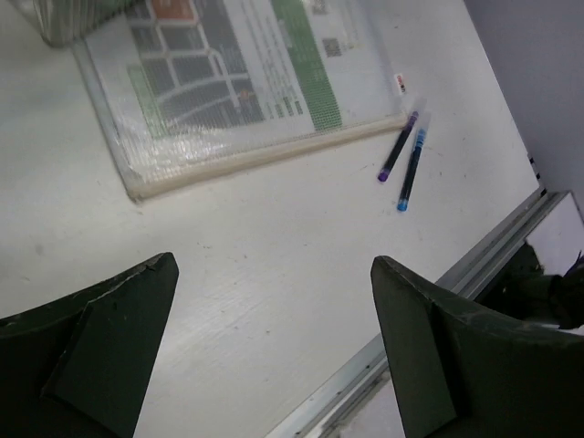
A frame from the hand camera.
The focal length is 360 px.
- For the quickest grab of the purple pen at (397, 146), should the gripper parked at the right or left edge of the picture be used?
- Right.
- Would sliding the pouch at (236, 82) a little leftward in the image bring it nearer to the blue pen at (411, 169)?
- No.
- If a cursor that belongs on the blue pen at (411, 169) sat on the pouch at (236, 82) instead, which way would it be off, left or right?
- Left.
- If you slide a card upward over the picture from the bottom, which of the blue pen at (411, 169) or the pouch at (236, 82) disappears sooner?
- The blue pen.
- Reading the photo as a north-up map, which of the pouch at (236, 82) or the blue pen at (411, 169) would you reach first when walking in from its northern edge?
- The pouch.
